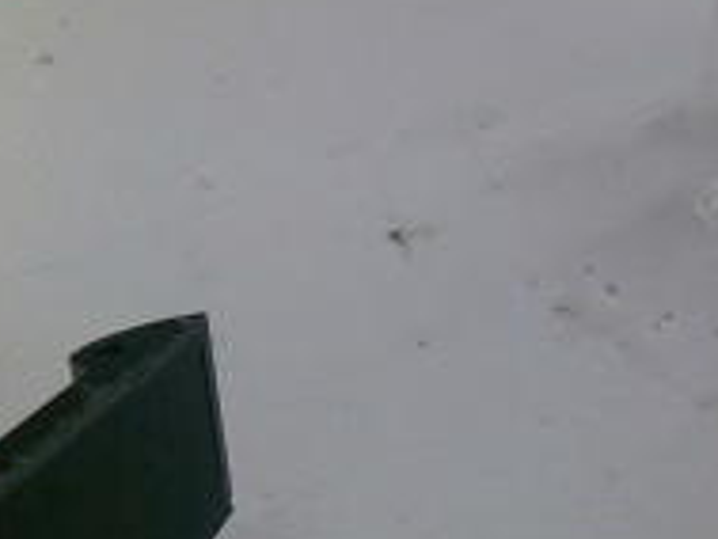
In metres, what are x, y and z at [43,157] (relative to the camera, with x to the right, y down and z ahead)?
(-0.086, -0.031, 0.257)

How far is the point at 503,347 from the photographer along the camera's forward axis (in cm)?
19.0

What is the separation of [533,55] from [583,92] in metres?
0.037

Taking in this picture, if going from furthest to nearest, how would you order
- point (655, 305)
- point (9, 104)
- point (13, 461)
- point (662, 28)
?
point (662, 28)
point (9, 104)
point (655, 305)
point (13, 461)

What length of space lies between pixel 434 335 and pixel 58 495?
0.437ft

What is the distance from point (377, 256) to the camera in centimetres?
21.9

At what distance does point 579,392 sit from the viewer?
0.580ft

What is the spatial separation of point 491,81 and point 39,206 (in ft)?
0.528

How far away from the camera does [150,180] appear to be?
24.8cm

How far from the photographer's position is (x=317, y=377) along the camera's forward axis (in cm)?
18.2

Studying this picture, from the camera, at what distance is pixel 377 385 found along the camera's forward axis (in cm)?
17.9

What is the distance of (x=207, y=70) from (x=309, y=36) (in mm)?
50

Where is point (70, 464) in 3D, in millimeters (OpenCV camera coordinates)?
(-22, 15, 68)

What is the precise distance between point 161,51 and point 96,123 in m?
0.058

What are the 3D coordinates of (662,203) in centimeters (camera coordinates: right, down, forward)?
(9.3, -2.1, 24.4)

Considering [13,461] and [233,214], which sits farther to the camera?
[233,214]

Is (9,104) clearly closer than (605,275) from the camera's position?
No

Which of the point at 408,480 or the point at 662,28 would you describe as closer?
the point at 408,480

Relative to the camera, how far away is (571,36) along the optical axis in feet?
1.166

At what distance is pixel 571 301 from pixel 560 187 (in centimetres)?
5.8

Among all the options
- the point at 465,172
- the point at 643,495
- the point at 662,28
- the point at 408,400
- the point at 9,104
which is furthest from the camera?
the point at 662,28

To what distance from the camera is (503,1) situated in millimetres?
386

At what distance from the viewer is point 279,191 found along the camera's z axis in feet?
0.803
